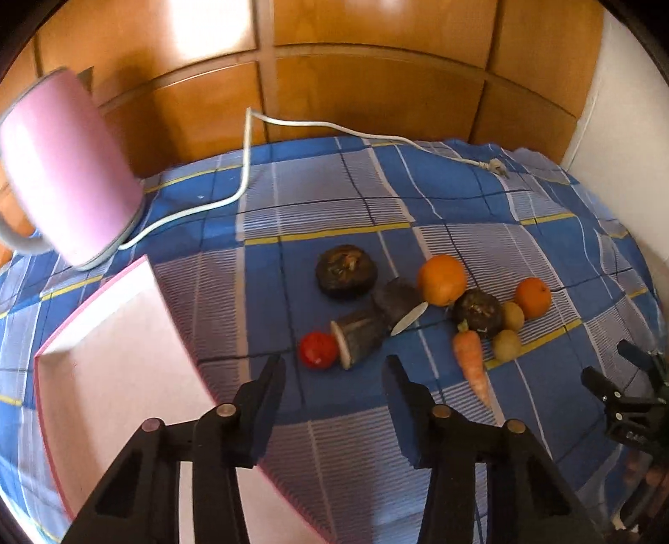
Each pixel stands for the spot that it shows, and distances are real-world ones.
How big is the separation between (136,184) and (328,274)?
284mm

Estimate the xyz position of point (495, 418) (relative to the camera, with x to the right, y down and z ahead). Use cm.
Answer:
(12.0, 10.5, 14.2)

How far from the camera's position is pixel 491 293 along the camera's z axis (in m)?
0.21

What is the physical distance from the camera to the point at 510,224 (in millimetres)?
281

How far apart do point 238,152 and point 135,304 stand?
26.4 centimetres

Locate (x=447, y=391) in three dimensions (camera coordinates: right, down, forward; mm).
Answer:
(80, 83, 158)

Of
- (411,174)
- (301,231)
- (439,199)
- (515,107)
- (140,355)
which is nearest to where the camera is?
(140,355)

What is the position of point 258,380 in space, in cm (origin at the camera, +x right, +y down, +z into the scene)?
(-2.9, 4.1, 9.0)

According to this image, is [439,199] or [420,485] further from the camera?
[439,199]

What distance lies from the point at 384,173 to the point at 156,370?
0.33m

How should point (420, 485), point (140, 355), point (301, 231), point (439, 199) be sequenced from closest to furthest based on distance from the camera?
point (420, 485) < point (140, 355) < point (301, 231) < point (439, 199)

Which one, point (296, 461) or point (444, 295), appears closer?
point (296, 461)

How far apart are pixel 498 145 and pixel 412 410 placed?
1.967ft

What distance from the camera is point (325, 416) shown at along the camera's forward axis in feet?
0.48

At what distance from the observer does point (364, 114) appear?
0.37m

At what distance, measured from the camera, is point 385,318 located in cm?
17.2

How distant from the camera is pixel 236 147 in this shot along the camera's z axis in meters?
0.37

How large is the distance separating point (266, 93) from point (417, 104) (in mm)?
246

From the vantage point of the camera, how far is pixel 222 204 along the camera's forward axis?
26.8 centimetres

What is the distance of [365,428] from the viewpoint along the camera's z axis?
143 millimetres

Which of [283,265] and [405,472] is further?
[283,265]

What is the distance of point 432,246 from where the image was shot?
9.65 inches

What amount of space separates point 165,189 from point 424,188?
34.8 cm
